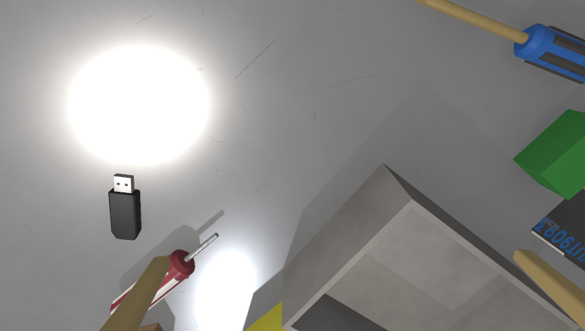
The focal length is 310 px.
end effector line-up move for the screwdriver @ (174, 275) ... 100 mm left; 95 mm down.
end effector line-up move for the screwdriver @ (529, 42) ... 121 mm right; 61 mm up.
end effector line-up move for the point at (303, 294) ... 7 mm left; 92 mm down.
end effector line-up move for the point at (568, 274) ... 220 mm right; 121 mm down.
end effector line-up move for the bin @ (408, 272) ... 81 mm right; 113 mm down.
the block @ (558, 155) sideways distance from gripper ... 153 mm right.
the block @ (558, 155) camera range ... 192 mm.
depth to the screwdriver @ (174, 275) ... 222 mm.
